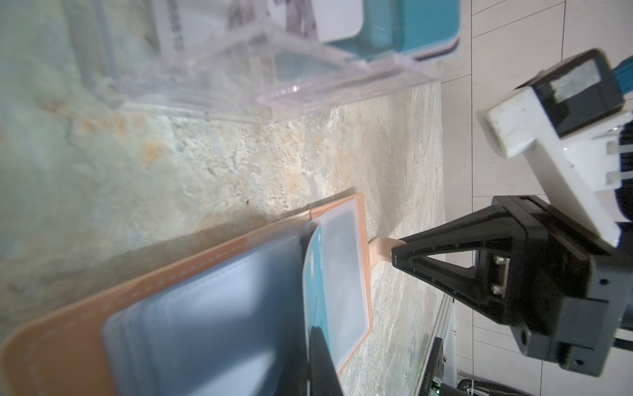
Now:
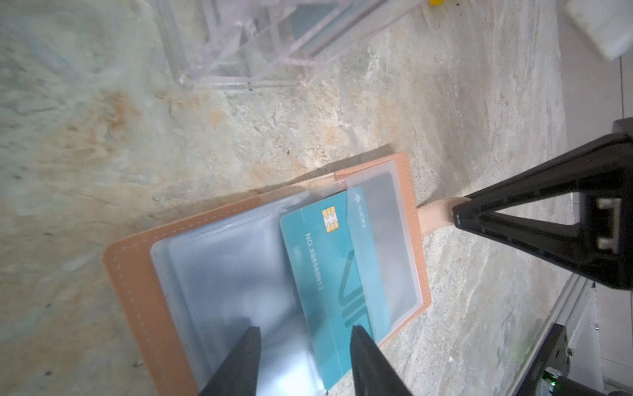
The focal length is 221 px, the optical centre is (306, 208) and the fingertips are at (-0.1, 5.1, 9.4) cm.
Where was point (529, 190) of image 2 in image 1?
[452, 243]
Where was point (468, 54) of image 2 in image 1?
[397, 119]
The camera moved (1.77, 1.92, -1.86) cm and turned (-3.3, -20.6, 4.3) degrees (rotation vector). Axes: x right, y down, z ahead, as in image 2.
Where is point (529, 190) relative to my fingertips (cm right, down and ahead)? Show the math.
Match in image 1: (452, 243)
Lens distortion: small
With the camera's turn undone = (452, 243) rotated by (3.3, 20.6, -4.3) degrees = (612, 222)
Parallax in x = 612 - 529 = 83 px
Pixels from centre = 612 - 306 = 306 px
Depth = (focal length * move right - pixels from centre * move ahead) / parallax = (221 * 1.77 - 306 * (-1.86)) / 83 = (391.17 - (-569.16)) / 83 = 960.33 / 83 = 11.6 cm
Right of the camera = (x - centre x) * depth / focal length = (529 - 306) * 11.6 / 221 = 11.7 cm
Down from the camera = (y - centre y) * depth / focal length = (190 - 208) * 11.6 / 221 = -0.9 cm
Offset = (right, down, depth) - fingertips = (11.7, -0.9, 11.6) - (-0.1, 5.1, 9.4) = (11.8, -6.0, 2.2) cm
Between the fingers? no
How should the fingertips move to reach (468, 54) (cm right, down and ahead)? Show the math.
Match in image 1: (397, 119)
Lens distortion: small
With the camera's turn undone = (397, 119) rotated by (3.3, 20.6, -4.3) degrees = (506, 66)
Parallax in x = 506 - 468 = 38 px
Pixels from centre = 506 - 306 = 200 px
Depth = (focal length * move right - pixels from centre * move ahead) / parallax = (221 * 1.77 - 200 * (-1.86)) / 38 = (391.17 - (-372)) / 38 = 763.17 / 38 = 20.1 cm
Right of the camera: about 14.9 cm
Down from the camera: about -13.2 cm
Offset = (right, down, depth) - fingertips = (14.9, -13.2, 20.1) - (-0.1, 5.1, 9.4) = (15.0, -18.3, 10.7) cm
Between the fingers? no
